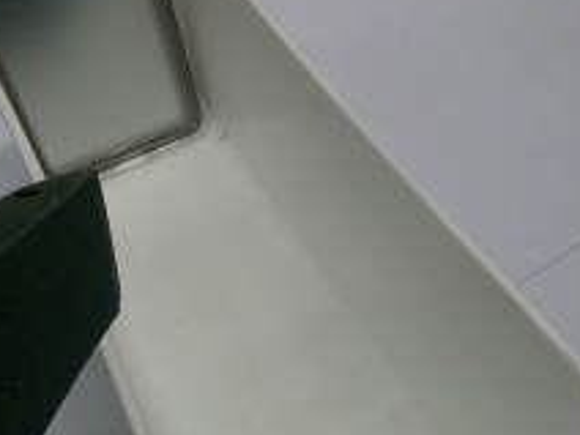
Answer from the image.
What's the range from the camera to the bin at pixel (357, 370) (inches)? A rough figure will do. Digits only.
9

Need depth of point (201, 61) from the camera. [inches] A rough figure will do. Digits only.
12

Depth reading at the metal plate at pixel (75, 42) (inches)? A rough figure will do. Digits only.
11

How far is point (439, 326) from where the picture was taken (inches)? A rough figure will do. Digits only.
7

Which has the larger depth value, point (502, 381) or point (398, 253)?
point (398, 253)

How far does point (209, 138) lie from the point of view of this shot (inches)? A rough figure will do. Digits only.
12

